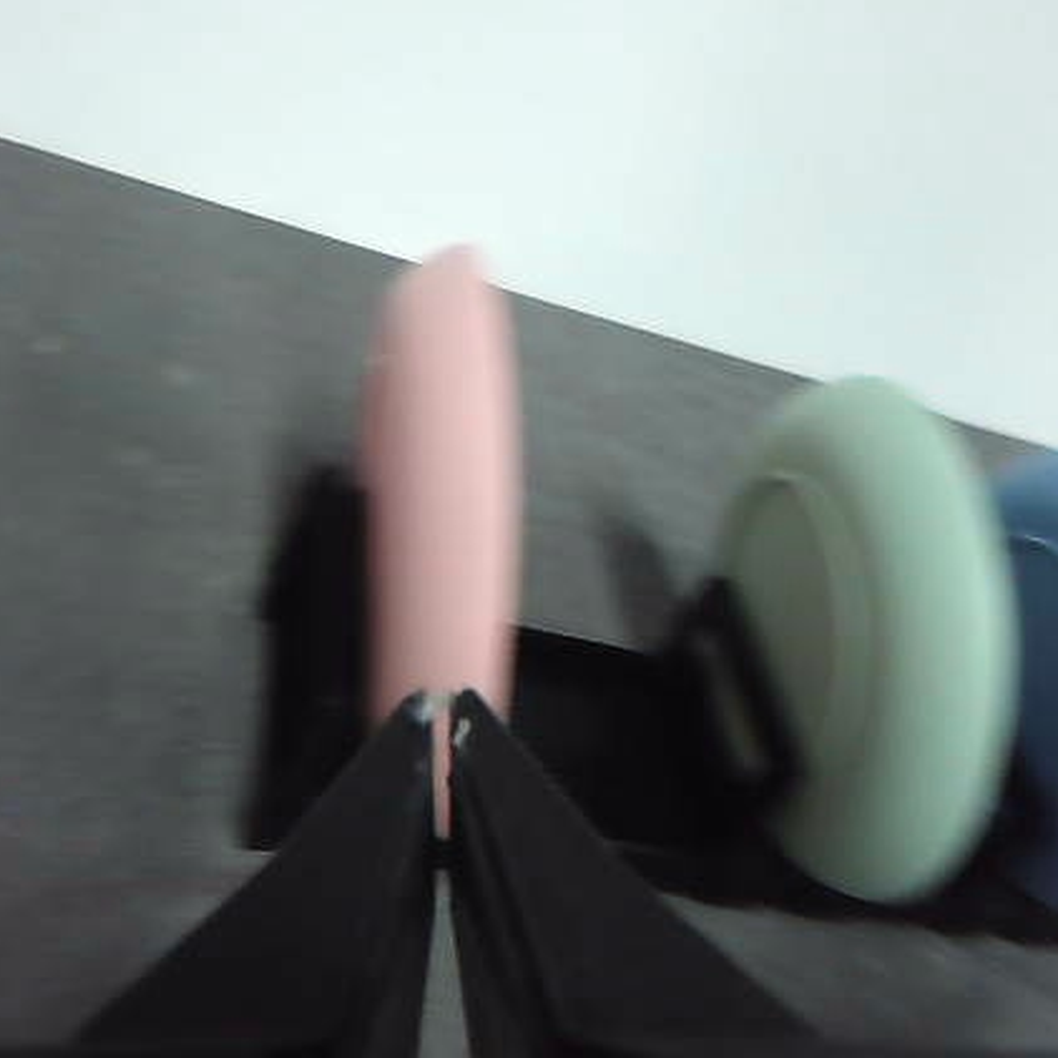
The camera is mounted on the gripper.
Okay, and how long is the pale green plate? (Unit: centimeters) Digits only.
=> 18.0
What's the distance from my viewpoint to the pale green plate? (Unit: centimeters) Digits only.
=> 38.5
